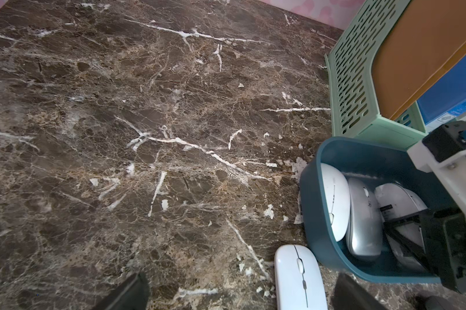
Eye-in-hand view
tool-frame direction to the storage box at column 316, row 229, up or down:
down
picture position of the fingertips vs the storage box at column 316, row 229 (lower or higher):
lower
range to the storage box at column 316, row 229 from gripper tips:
6.2 inches
